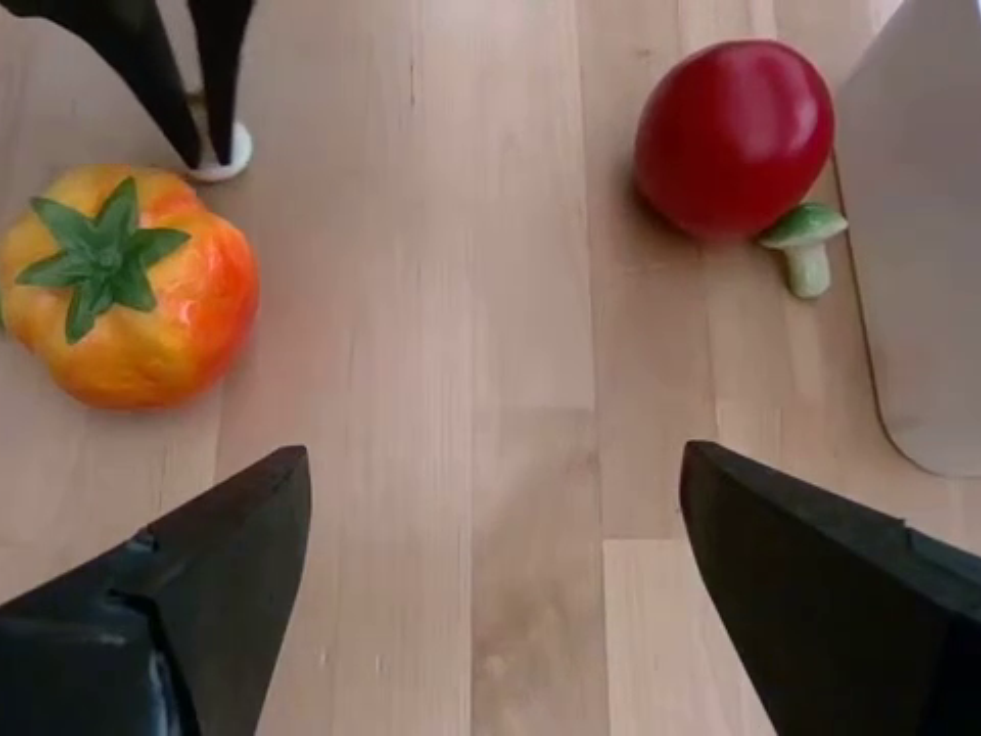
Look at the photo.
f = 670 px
To tow the white bin @ (x=959, y=191) toward the nearer side edge of the picture, do you pull it right?
yes
Of the two sideways gaps around the white bin @ (x=959, y=191), is the gap to the left border the smaller one?
no
